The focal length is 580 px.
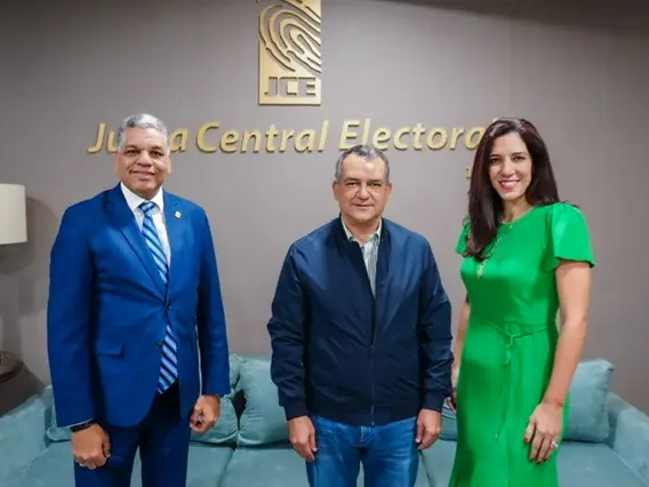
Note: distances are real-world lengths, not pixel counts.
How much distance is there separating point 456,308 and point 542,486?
4.67ft

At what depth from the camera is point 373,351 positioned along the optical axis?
147 cm

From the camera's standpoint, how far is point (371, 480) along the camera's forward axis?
5.12 feet

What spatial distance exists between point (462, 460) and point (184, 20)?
2.23 metres

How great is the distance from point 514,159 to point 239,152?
61.9 inches

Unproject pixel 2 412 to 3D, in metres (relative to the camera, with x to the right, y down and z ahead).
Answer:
(-1.62, 0.85, 2.93)

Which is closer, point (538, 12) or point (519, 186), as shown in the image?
point (519, 186)

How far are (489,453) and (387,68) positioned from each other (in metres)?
1.84

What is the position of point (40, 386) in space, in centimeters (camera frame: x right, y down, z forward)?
(-142, 72, 290)

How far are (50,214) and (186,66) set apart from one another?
961 mm

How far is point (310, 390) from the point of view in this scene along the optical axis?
59.8 inches

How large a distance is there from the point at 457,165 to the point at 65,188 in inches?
73.7

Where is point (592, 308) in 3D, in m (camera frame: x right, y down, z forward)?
(1.31, 0.32, 2.83)

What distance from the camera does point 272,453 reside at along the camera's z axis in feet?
8.04

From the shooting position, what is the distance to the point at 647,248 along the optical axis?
9.18ft

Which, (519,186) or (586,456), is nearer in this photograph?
(519,186)

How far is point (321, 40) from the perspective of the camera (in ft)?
8.90

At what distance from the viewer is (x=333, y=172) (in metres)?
2.76

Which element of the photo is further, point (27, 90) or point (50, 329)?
point (27, 90)

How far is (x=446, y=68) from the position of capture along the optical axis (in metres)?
2.73

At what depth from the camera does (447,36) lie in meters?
2.72
